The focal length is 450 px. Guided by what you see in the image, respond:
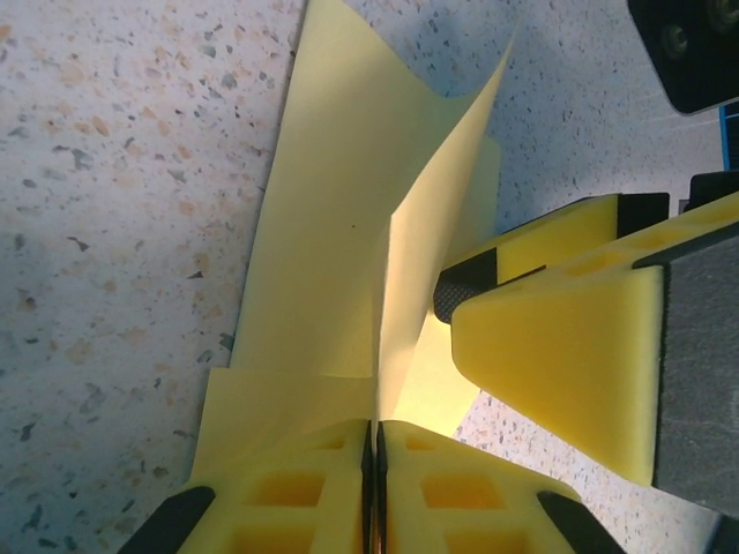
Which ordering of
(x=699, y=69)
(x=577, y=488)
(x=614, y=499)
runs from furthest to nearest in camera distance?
(x=614, y=499) > (x=577, y=488) > (x=699, y=69)

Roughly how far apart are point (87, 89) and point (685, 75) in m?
0.150

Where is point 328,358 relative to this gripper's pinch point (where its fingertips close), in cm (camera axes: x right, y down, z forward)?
(-1.2, -1.3, 2.2)

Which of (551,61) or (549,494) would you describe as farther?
(551,61)

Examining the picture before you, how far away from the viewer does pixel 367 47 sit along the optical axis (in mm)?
130

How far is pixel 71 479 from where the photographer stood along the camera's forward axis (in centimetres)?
7.7

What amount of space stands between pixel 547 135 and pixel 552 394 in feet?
0.521

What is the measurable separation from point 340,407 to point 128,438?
50mm

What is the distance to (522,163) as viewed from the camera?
18.7 centimetres

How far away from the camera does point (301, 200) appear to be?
11.2 centimetres

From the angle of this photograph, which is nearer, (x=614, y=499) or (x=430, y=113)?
(x=430, y=113)

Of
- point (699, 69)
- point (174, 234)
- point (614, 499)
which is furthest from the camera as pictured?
point (614, 499)

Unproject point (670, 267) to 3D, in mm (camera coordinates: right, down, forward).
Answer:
(44, -1, 65)

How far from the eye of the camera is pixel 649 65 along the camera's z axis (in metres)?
0.317

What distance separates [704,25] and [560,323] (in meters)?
0.100

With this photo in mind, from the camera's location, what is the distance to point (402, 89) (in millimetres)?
139

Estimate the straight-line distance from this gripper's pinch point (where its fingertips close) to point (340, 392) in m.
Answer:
0.025

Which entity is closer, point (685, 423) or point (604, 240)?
point (685, 423)

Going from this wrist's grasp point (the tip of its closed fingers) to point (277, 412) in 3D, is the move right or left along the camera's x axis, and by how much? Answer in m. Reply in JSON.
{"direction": "left", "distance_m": 0.023}

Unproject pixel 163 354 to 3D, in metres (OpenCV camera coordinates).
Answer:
(-0.041, 0.015, 0.088)

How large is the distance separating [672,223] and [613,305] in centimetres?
2.9

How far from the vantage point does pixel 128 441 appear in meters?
0.083

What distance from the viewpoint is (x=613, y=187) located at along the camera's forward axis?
0.257 m

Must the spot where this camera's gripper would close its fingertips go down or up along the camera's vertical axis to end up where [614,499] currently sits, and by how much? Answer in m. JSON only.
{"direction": "down", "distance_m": 0.085}

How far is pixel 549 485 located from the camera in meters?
0.064

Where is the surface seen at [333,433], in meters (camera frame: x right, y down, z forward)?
(-0.007, 0.028, 0.081)

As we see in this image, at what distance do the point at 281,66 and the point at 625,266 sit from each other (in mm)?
89
